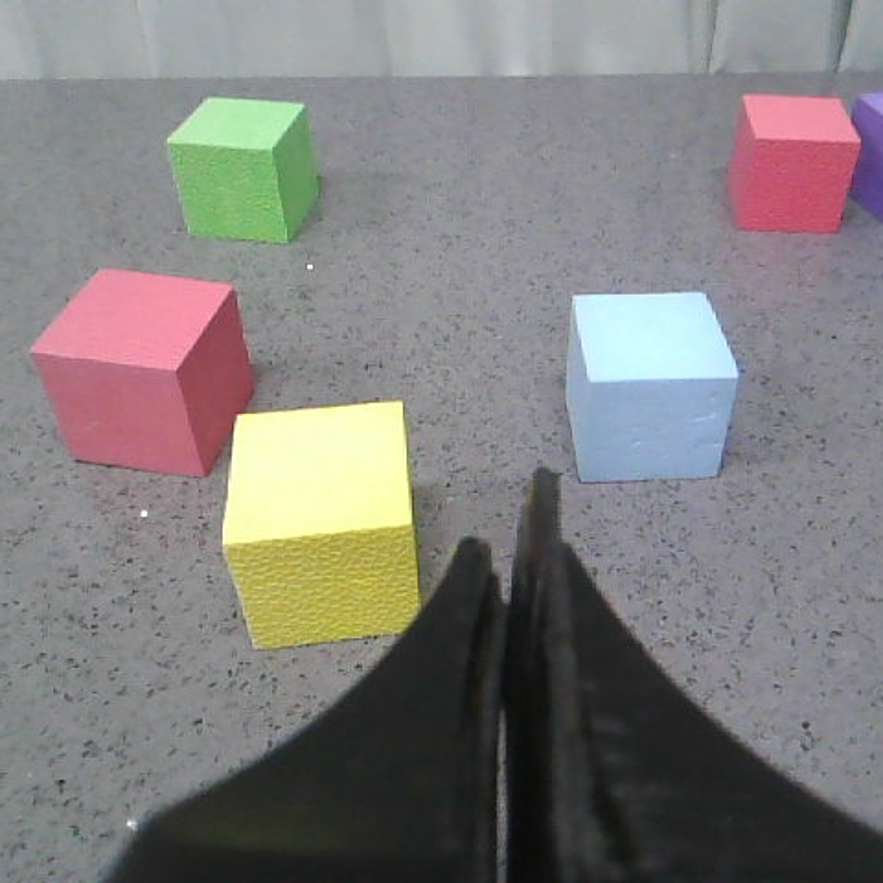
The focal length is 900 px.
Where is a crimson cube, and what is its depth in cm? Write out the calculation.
Pixel: (799, 142)
Opposite edges: (791, 231), (797, 95)
Apparent size = sqrt((797 - 791)**2 + (231 - 95)**2) = 136 px
Physical size ~ 8.3 cm
Distance = focal length * physical size / apparent size = 900 * 8.3 / 136 = 54.9 cm
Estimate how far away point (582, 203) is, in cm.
57.6
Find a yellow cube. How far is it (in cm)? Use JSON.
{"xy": [321, 534], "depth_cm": 29.0}
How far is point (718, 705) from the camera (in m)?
0.312
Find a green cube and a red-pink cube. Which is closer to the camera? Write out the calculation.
Green cube: pixel (241, 151), depth ~ 49.4 cm
Red-pink cube: pixel (144, 366), depth ~ 34.9 cm
Comparison: 34.9 < 49.4
Closer: red-pink cube
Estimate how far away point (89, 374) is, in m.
0.356
